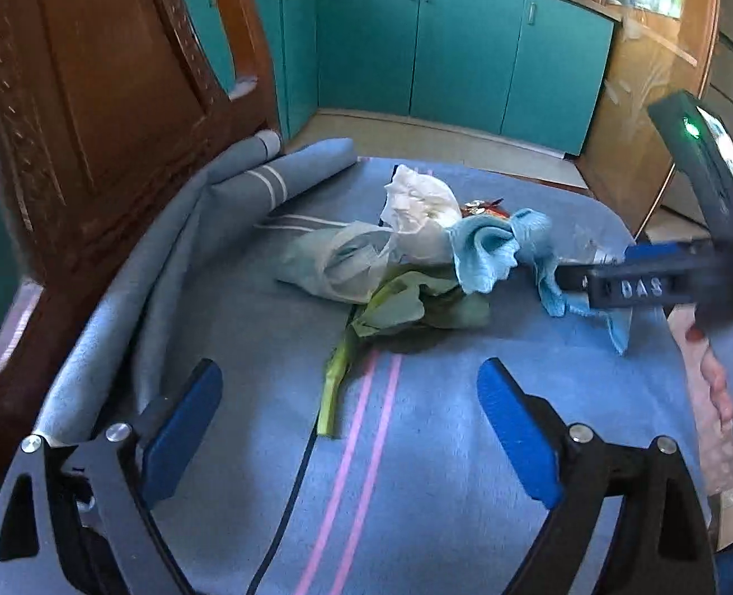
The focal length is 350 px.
The camera depth at point (462, 171) is three hundred twenty-nine millimetres.
Of point (423, 377) and point (362, 28), the more distant from the viewpoint is point (362, 28).
The front-to-back separation from point (464, 227) back to point (441, 56) is nine hundred forty-two millimetres.
